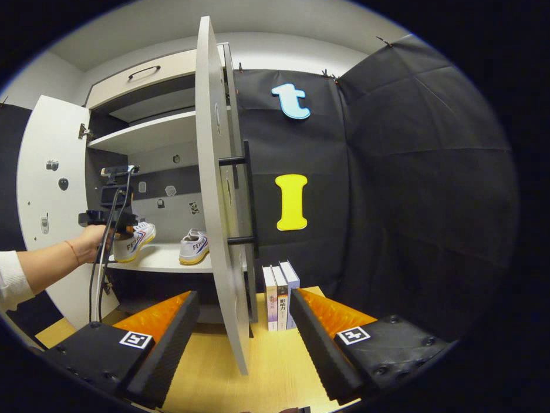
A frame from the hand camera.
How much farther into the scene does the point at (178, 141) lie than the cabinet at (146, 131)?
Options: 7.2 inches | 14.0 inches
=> 7.2 inches
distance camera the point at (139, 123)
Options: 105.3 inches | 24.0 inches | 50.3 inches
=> 24.0 inches
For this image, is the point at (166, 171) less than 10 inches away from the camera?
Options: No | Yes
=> No
